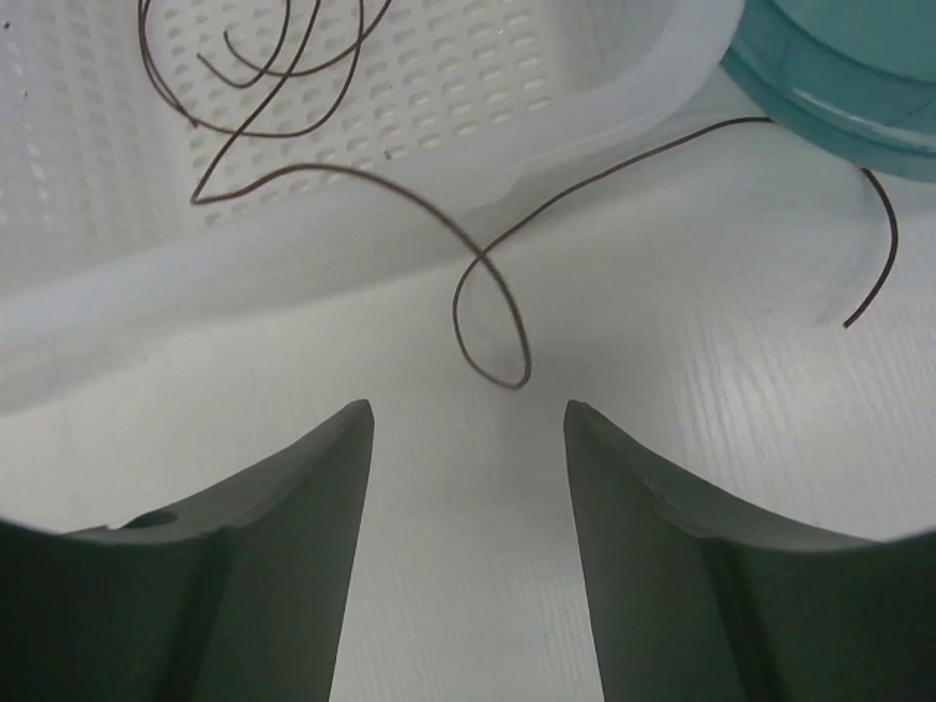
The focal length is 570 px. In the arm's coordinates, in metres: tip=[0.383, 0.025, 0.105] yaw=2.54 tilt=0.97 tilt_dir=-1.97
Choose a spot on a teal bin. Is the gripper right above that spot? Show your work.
Teal bin: at (840, 69)
Going straight down, the gripper lands at: (529, 413)
Gap right in the image ≈ 0.092 m
Gap up in the image ≈ 0.085 m
Image right, in the arm's axes = (cos(yaw), sin(yaw)) = (cos(2.54), sin(2.54)) = (-0.824, 0.566)
Image up, in the arm's axes = (-sin(yaw), cos(yaw)) = (-0.566, -0.824)
Move = gap right × image right + gap up × image up = 0.092 × (-0.824, 0.566) + 0.085 × (-0.566, -0.824) = (-0.124, -0.018) m
Target = tip + move = (0.383, 0.025) + (-0.124, -0.018) = (0.259, 0.007) m
Distance to move = √((-0.124)² + (-0.018)²) = 0.125 m
Lined up (within 0.02 m)? 0.125 ≥ 0.02, so no
